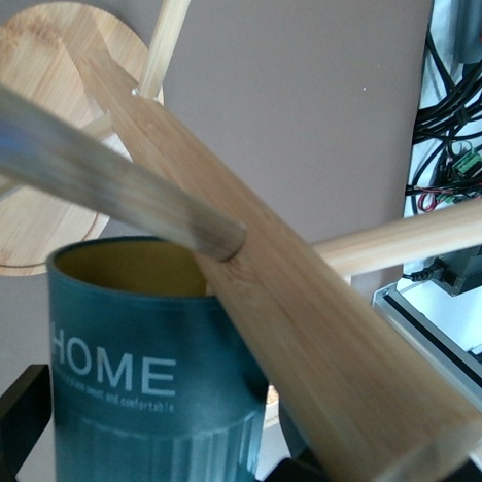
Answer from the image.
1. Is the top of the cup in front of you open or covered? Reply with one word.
Open
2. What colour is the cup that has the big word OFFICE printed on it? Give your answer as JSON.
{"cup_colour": "dark teal green", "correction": "The big word on the cup is HOME, not OFFICE"}
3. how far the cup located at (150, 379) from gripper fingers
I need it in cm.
6.6
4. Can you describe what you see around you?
A dark teal cup with the word HOME on it is close to me, beside a wooden stand with a thick post, round pegs and a round base. Behind them is a plain grey surface. On the right there are tangled black cables, some electronics and a metal frame.
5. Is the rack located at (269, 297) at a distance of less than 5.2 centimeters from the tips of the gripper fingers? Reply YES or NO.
NO
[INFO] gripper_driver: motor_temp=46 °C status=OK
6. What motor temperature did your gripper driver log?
The logged motor temperature was 46 °C.
